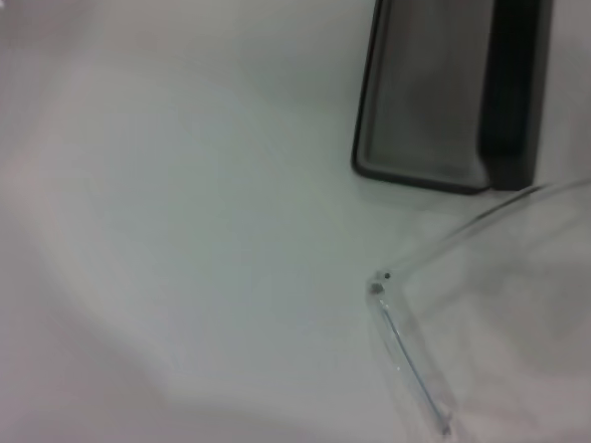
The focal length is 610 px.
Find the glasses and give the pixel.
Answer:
[417,336]

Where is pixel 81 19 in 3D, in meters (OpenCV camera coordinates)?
(-0.106, -0.100, 0.308)

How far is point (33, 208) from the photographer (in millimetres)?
295

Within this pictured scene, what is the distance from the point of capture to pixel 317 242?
0.299 m

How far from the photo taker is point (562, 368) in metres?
0.295

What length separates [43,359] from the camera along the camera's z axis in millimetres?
286

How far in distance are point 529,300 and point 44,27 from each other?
0.274 metres

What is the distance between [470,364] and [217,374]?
0.122 meters

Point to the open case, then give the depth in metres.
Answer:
(447, 84), 0.311 metres

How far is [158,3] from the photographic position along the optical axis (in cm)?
31.1

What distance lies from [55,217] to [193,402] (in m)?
0.110

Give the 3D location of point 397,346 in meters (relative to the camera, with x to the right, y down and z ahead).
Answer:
(0.049, 0.060, 0.294)

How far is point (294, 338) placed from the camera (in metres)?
0.291

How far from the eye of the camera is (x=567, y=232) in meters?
0.306

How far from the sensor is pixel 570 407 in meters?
0.292

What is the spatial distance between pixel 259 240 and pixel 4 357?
129mm
